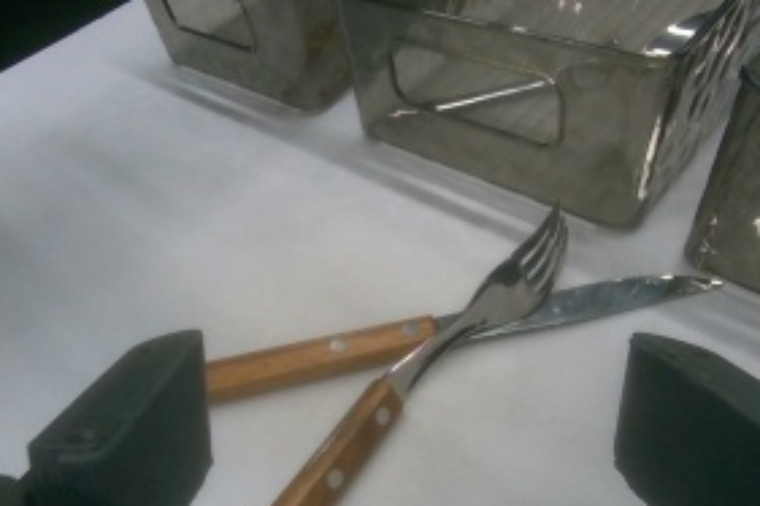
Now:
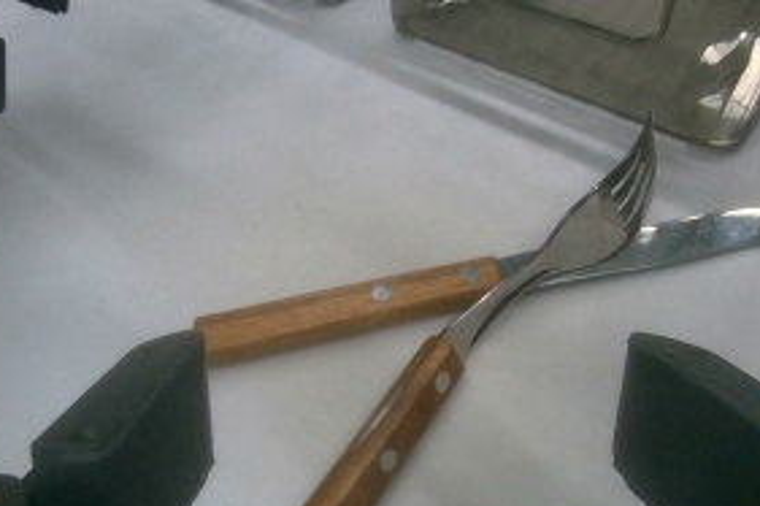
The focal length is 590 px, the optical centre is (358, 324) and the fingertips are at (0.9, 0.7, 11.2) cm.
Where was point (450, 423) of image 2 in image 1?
[392, 451]
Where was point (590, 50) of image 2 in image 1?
[517, 152]
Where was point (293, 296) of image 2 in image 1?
[265, 348]
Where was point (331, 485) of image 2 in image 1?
[286, 498]
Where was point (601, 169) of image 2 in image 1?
[518, 242]
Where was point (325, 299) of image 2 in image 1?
[292, 350]
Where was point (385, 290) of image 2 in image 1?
[340, 343]
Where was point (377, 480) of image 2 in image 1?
[325, 495]
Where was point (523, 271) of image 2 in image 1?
[452, 327]
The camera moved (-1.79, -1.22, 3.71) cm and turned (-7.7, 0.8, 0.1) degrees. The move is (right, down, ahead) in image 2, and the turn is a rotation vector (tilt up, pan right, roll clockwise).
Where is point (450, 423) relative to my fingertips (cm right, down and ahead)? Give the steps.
Same point in image 1: (392, 451)
Lens distortion: small
Without the rotation = (392, 451) rotated by (7.7, -0.8, -0.1) degrees = (383, 370)
Parallax in x = 383 - 450 = -67 px
Pixels from centre = 383 - 358 = 25 px
Depth = (focal length * move right - pixels from centre * move ahead) / parallax = (590 * (-1.79) - 25 * 3.71) / (-67) = (-1056.1 - 92.75) / (-67) = -1148.85 / (-67) = 17.1 cm
Right of the camera = (x - centre x) * depth / focal length = (450 - 358) * 17.1 / 590 = 2.7 cm
Down from the camera = (y - centre y) * depth / focal length = (423 - 324) * 17.1 / 590 = 2.9 cm
Offset = (right, down, depth) - fingertips = (2.7, 2.9, 17.1) - (0.9, 0.7, 11.2) = (1.8, 2.2, 5.9) cm
Is that point where the fingertips would close? no
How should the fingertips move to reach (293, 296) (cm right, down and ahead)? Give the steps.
Same point in image 1: (265, 348)
Lens distortion: small
Without the rotation = (265, 348) rotated by (7.7, -0.8, -0.1) degrees = (256, 269)
Parallax in x = 256 - 293 = -37 px
Pixels from centre = 256 - 358 = -102 px
Depth = (focal length * move right - pixels from centre * move ahead) / parallax = (590 * (-1.79) - (-102) * 3.71) / (-37) = (-1056.1 - (-378.42)) / (-37) = -677.68 / (-37) = 18.3 cm
Right of the camera = (x - centre x) * depth / focal length = (293 - 358) * 18.3 / 590 = -2.0 cm
Down from the camera = (y - centre y) * depth / focal length = (296 - 324) * 18.3 / 590 = -0.9 cm
Offset = (right, down, depth) - fingertips = (-2.0, -0.9, 18.3) - (0.9, 0.7, 11.2) = (-2.9, -1.6, 7.1) cm
Is that point where the fingertips would close? no
